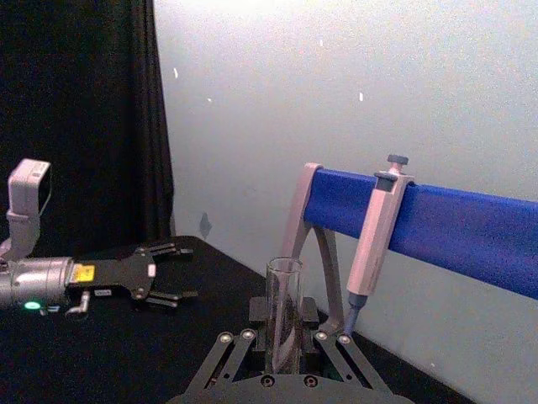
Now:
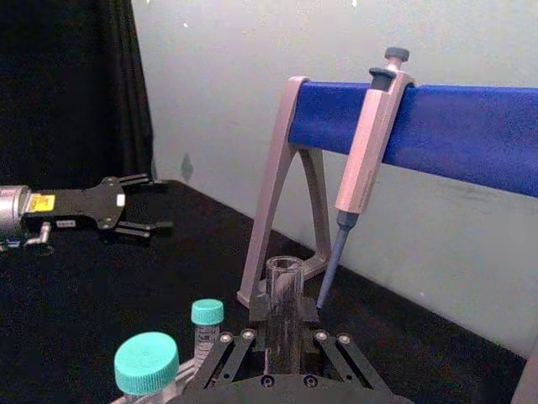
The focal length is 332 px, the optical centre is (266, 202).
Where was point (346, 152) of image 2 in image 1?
[356, 237]
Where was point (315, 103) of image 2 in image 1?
[328, 189]
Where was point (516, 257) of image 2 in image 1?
[521, 335]
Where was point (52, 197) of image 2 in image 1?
[92, 268]
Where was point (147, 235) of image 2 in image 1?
[175, 305]
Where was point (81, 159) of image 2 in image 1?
[106, 215]
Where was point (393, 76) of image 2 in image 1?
[395, 179]
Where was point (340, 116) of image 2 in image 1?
[350, 204]
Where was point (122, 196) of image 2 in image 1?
[152, 266]
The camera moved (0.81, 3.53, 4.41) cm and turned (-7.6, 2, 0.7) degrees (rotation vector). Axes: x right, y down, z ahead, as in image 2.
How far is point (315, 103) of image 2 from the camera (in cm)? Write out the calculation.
Match in image 1: (328, 189)
Lens distortion: small
With the camera's turn undone = (328, 189) rotated by (7.6, -2, -0.7) degrees = (316, 144)
Parallax in y = 144 − 103 = 41 px
Pixels from centre = 144 − 202 = -58 px
Depth = (focal length × move down − pixels from centre × move ahead) / parallax = (332 × 3.53 − (-58) × 4.41) / 41 = (1171.96 − (-255.78)) / 41 = 1427.74 / 41 = 34.8 cm
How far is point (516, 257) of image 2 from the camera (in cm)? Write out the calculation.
Match in image 1: (521, 335)
Lens distortion: small
With the camera's turn undone = (521, 335) rotated by (7.6, -2, -0.7) degrees = (494, 281)
Parallax in y = 281 − 257 = 24 px
Pixels from centre = 281 − 202 = 79 px
Depth = (focal length × move down − pixels from centre × move ahead) / parallax = (332 × 3.53 − 79 × 4.41) / 24 = (1171.96 − 348.39) / 24 = 823.57 / 24 = 34.3 cm
